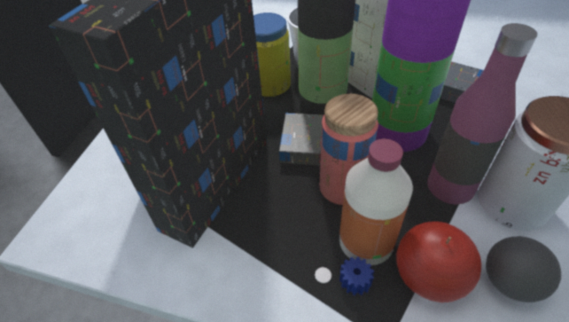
Checking the ball at (523, 269) against the jar at (273, 52), the farther from the camera turns out to be the jar.
The Euclidean distance from the jar at (273, 52) to the ball at (523, 269) measures forty-three centimetres.
The estimated depth of point (194, 121) from the camera is forty-one centimetres.
